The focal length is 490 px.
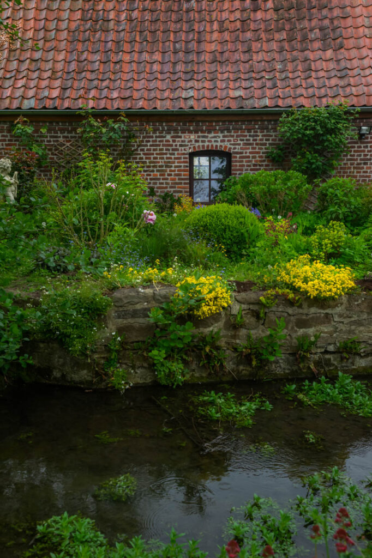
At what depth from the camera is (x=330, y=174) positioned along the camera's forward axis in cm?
1052

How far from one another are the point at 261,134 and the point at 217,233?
4.29 meters

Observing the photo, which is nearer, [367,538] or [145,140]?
[367,538]

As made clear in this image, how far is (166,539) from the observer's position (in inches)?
118

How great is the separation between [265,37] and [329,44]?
1426 mm

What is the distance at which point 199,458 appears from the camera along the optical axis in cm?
390

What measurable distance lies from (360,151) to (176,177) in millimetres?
4005

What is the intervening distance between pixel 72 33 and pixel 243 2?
4.09m

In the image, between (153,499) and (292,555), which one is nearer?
(292,555)

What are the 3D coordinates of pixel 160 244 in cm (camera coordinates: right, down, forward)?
(-35, -48, 680)

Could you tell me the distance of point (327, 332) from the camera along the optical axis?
5.68 m

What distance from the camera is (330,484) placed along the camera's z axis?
3.50 metres

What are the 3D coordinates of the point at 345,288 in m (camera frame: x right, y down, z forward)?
(1.87, 0.11, 5.70)

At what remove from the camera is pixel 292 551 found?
9.37ft

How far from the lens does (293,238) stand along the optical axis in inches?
282

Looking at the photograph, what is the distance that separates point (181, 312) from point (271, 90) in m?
6.84

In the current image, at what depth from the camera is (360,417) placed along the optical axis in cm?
455

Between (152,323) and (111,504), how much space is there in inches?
92.2

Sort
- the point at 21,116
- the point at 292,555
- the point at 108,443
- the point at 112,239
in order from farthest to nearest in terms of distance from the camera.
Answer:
the point at 21,116 > the point at 112,239 > the point at 108,443 > the point at 292,555

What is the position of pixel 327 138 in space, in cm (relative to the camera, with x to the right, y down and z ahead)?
(288, -287, 992)

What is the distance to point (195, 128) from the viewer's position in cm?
1041

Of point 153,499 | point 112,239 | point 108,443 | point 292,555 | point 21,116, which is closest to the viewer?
point 292,555

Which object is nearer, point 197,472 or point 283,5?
point 197,472
